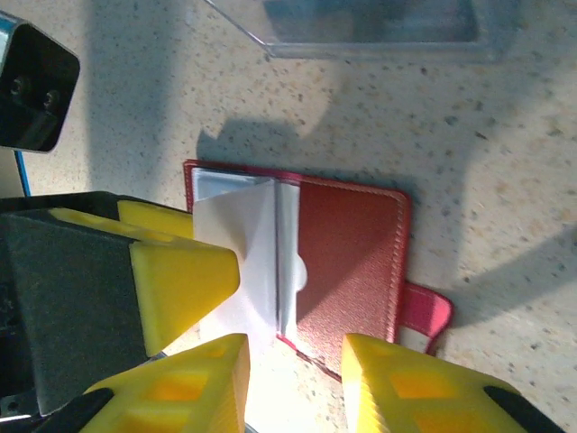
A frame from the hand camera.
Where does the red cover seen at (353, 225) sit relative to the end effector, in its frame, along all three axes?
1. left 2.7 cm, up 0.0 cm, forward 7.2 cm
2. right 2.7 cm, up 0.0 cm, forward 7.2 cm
2. right 2.7 cm, up 0.0 cm, forward 7.2 cm
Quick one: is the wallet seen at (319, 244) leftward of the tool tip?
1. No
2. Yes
1. No
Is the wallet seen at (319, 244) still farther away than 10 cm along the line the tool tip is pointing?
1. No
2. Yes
1. No
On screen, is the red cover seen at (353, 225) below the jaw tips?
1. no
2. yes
1. no
